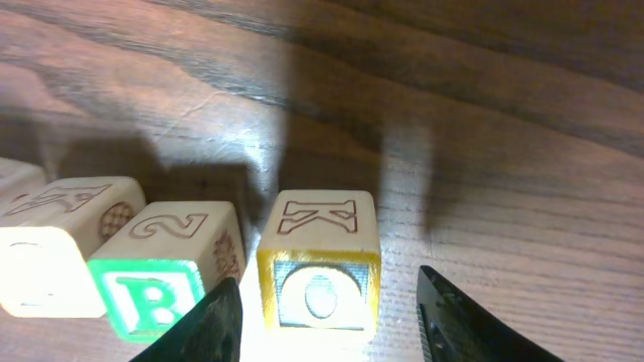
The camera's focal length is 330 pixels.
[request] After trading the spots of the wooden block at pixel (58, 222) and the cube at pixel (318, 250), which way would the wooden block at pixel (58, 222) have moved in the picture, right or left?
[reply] right
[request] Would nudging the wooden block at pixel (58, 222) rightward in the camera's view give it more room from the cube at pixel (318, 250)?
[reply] no
